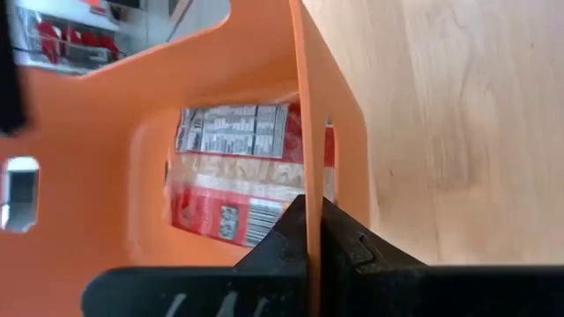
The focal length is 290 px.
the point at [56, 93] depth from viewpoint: 0.215 meters
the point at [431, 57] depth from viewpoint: 0.200 meters
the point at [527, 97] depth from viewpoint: 0.156 meters
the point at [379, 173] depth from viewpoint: 0.231 meters
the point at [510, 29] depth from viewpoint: 0.163 meters
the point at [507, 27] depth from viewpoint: 0.164 meters
